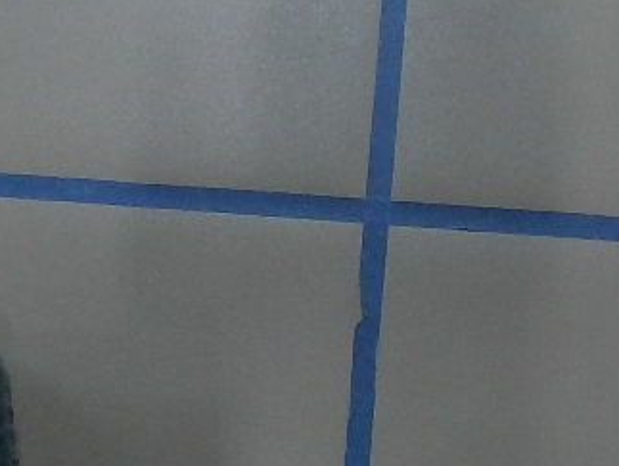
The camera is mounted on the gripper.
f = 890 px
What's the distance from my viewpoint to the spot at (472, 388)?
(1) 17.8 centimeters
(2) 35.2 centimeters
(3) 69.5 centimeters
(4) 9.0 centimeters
(2) 35.2 centimeters
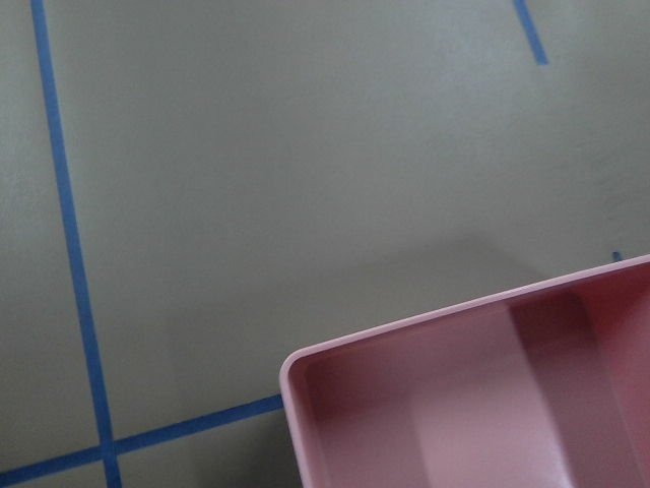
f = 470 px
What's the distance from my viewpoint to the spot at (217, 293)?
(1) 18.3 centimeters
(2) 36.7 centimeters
(2) 36.7 centimeters
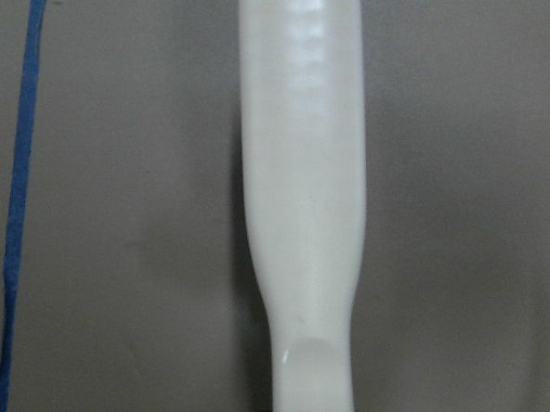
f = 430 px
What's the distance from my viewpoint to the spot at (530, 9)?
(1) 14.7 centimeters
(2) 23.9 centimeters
(2) 23.9 centimeters
